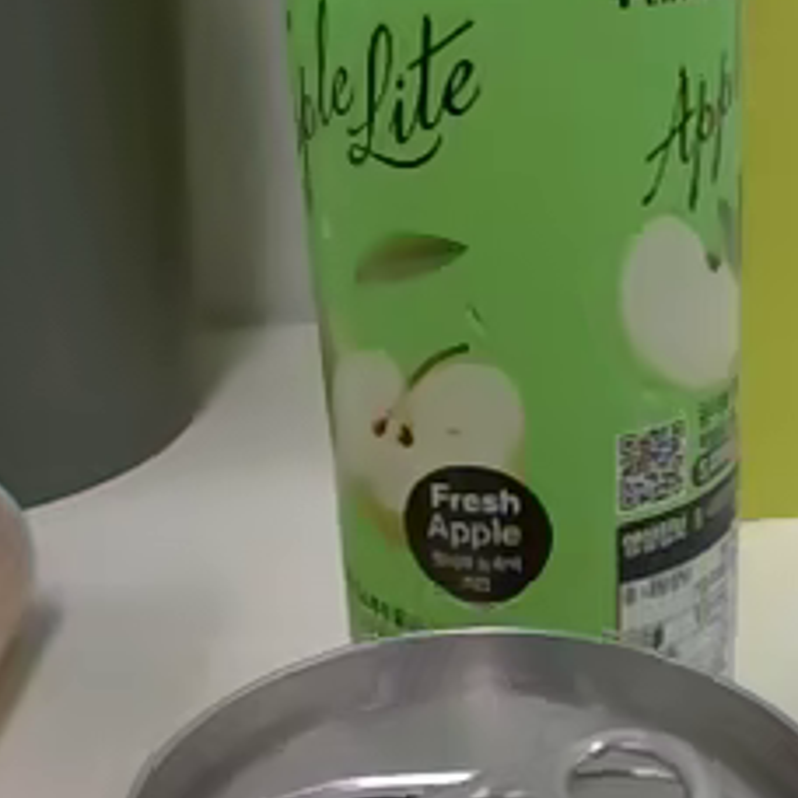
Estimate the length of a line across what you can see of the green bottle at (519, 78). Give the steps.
Actual size ~ 5.8 cm
Endpoints: (292, 78), (736, 78)
Apparent size = 736 - 292 = 444 px
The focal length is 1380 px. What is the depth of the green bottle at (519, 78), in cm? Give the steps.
Distance from the camera = focal length * actual size / apparent size = 1380 * 5.8 / 444 = 18.0 cm
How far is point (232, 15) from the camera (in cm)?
49.8
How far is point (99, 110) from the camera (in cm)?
37.7
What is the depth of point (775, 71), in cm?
30.1
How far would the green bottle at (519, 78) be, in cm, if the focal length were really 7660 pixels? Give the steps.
Distance from the camera = focal length * actual size / apparent size = 7660 * 5.8 / 444 = 100.1 cm
